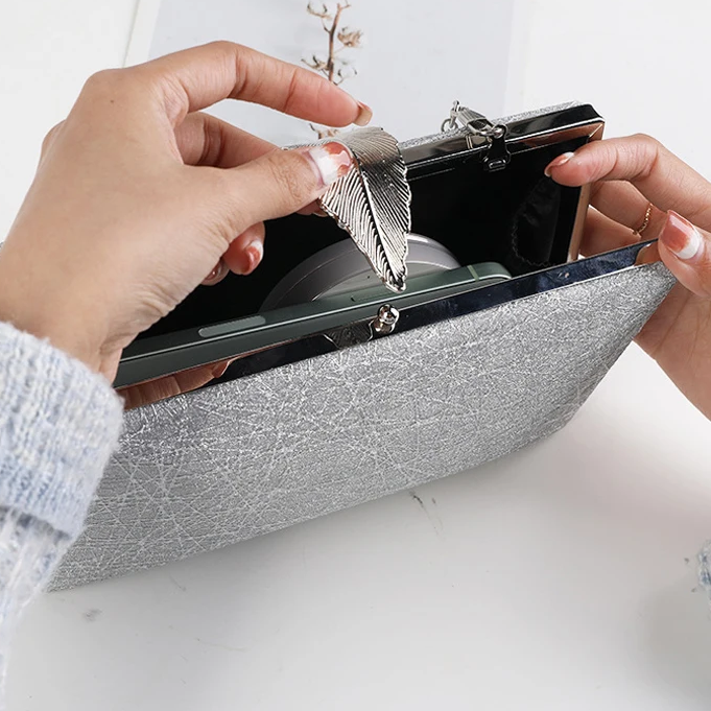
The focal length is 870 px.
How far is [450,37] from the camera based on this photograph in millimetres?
796

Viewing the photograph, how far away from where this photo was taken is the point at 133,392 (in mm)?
386

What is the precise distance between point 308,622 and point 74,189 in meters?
0.31

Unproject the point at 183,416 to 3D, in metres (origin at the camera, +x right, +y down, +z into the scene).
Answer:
(-0.08, 0.03, 0.39)

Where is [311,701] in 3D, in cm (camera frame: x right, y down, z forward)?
(-2, 20, 50)

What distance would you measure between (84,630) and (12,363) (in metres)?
0.27

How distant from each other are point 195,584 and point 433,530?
6.0 inches

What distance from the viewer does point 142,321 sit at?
352 millimetres

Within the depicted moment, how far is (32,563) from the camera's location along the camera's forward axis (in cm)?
32

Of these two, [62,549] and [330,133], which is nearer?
[62,549]

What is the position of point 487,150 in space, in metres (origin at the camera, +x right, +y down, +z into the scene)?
(0.07, -0.11, 0.46)

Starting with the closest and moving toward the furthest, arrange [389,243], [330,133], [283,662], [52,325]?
[52,325]
[389,243]
[283,662]
[330,133]

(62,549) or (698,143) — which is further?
(698,143)

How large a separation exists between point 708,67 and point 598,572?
52cm

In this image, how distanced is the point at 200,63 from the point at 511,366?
8.6 inches

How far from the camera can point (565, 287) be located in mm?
429

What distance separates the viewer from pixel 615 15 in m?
0.85

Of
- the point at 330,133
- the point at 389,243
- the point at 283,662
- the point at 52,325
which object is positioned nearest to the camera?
the point at 52,325

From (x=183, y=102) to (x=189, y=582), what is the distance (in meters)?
0.30

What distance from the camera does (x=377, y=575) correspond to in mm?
541

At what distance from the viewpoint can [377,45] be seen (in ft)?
2.57

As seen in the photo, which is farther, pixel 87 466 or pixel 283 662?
pixel 283 662

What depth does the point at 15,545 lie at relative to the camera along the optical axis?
31 cm
